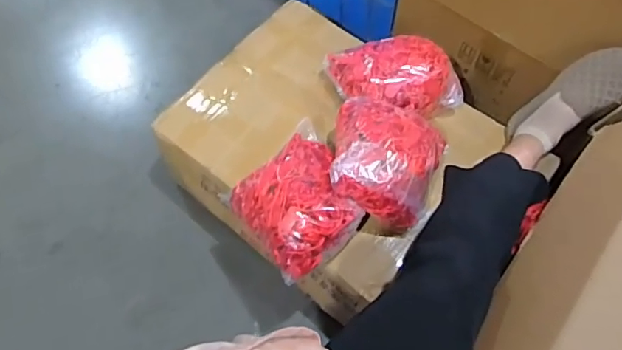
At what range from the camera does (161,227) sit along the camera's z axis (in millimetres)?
1171

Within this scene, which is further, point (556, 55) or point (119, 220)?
point (119, 220)

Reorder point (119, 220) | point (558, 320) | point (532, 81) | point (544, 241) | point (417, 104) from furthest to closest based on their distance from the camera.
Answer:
1. point (119, 220)
2. point (532, 81)
3. point (417, 104)
4. point (544, 241)
5. point (558, 320)

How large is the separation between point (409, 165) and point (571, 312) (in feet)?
0.966

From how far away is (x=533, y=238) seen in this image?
0.792 m

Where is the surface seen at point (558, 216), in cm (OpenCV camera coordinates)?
(36.7, 6.2, 79.0)

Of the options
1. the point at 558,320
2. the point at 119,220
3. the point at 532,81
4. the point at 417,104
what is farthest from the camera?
the point at 119,220

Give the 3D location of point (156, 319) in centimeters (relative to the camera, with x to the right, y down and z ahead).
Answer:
(-33.8, 31.3, 110.9)

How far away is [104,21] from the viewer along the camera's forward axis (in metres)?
1.544

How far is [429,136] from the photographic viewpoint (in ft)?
2.809

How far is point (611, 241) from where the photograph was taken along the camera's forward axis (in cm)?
69.6

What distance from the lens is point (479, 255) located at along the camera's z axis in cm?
73.1

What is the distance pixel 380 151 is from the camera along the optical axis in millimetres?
808

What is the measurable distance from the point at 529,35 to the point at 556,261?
495mm

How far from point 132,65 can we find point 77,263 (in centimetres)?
60.2

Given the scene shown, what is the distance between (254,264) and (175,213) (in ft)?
0.749

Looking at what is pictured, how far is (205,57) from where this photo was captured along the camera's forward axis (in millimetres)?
1464

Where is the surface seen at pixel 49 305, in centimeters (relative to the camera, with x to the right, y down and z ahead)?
(-58.1, 28.8, 112.1)

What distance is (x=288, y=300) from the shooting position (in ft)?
3.556

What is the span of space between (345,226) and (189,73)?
81.9 cm

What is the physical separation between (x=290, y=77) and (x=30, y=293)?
2.457 ft

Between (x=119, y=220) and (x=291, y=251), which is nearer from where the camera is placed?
(x=291, y=251)
